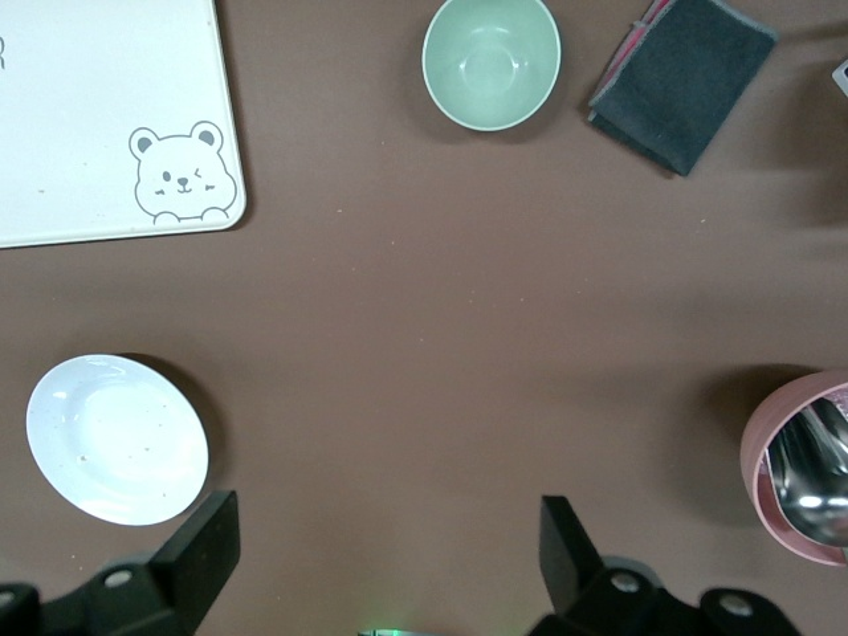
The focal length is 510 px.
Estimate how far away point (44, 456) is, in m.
0.624
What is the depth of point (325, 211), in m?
0.546
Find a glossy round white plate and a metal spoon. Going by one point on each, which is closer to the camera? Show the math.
Glossy round white plate: at (115, 436), depth ~ 63.4 cm
Metal spoon: at (808, 453), depth ~ 50.8 cm
Comparison: 50.8 < 63.4
Closer to the camera: metal spoon
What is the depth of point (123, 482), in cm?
64.4
